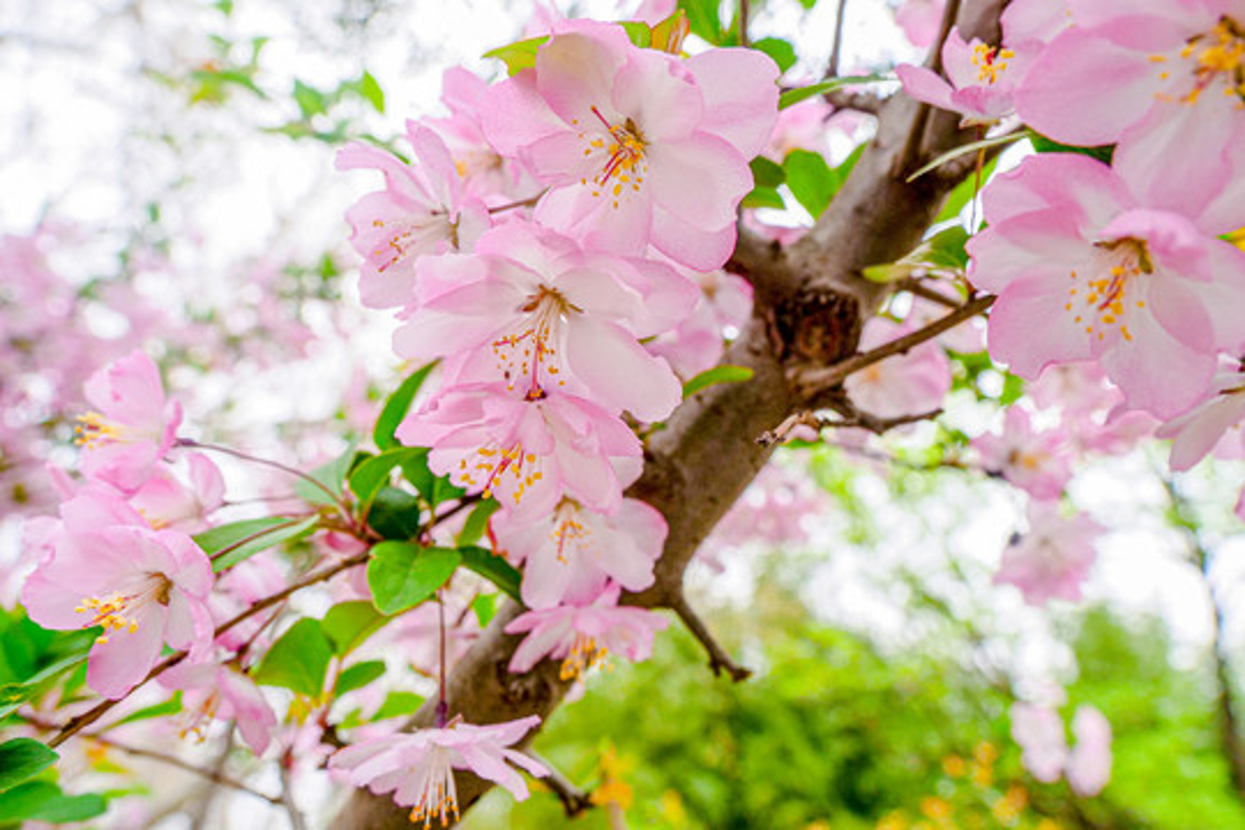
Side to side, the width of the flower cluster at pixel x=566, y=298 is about 6 cm.
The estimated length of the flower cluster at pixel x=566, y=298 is 10 cm.
